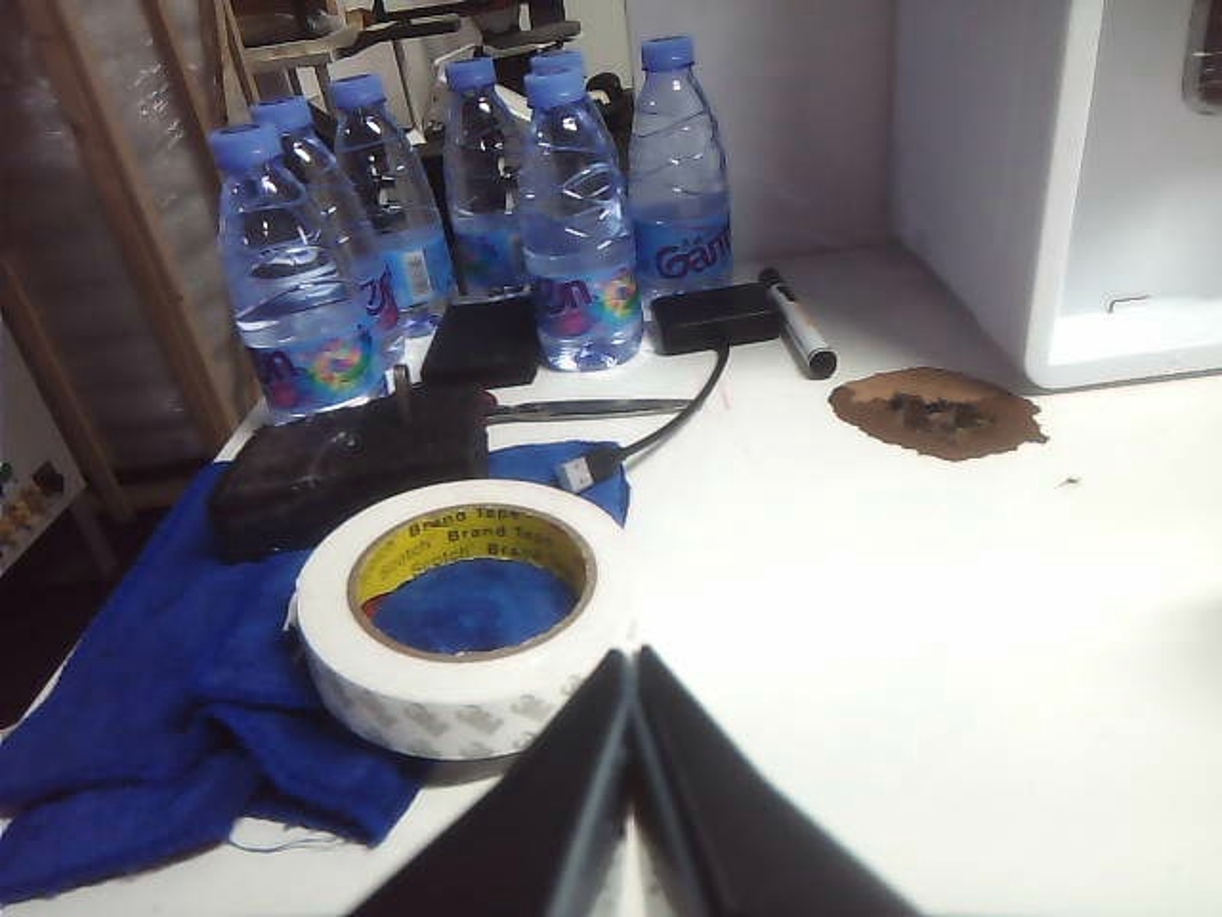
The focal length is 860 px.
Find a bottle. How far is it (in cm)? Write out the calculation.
Pixel: (298, 314)
Endpoints: (230, 287), (331, 250)
Span in the image = sqrt((331 - 230)^2 + (287 - 250)^2) = 108 px
Actual span: about 5.4 cm
Distance = focal length * actual span / span in the image = 860 * 5.4 / 108 = 43.0 cm
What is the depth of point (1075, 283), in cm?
44.4
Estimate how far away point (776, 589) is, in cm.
34.4
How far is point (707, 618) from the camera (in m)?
0.335
